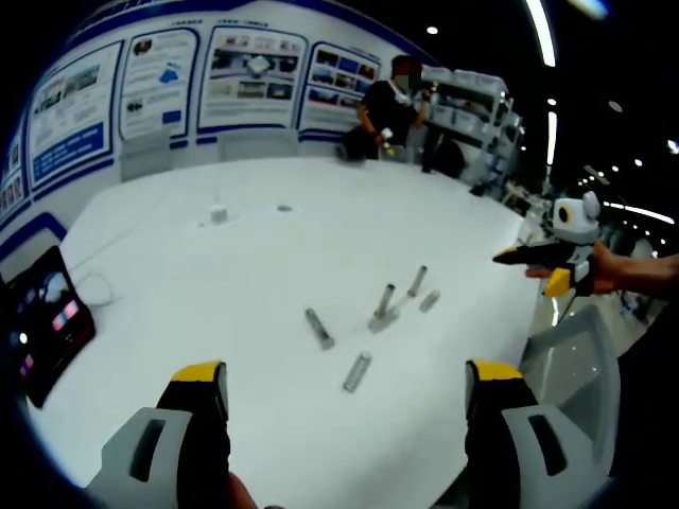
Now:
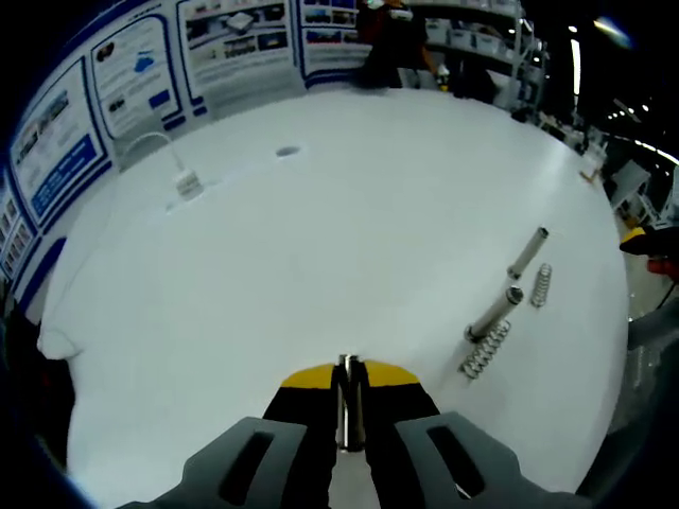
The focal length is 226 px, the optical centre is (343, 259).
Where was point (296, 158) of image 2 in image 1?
[292, 215]
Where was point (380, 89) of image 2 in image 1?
[359, 161]
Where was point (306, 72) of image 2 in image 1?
[300, 128]
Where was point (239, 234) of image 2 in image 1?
[258, 254]
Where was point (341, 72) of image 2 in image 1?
[329, 133]
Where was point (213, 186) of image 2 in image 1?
[234, 220]
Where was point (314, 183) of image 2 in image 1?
[303, 234]
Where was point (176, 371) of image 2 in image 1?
[217, 315]
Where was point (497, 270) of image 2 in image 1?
[402, 291]
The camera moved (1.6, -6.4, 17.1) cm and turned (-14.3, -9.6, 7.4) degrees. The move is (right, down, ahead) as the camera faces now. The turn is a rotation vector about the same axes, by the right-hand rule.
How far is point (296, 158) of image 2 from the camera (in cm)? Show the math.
In image 1: (292, 215)
Lens distortion: too large to triangulate
Estimated depth ~ 32.0 cm
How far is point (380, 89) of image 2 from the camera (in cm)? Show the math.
In image 1: (359, 161)
Lens distortion: too large to triangulate
Estimated depth ~ 74.3 cm
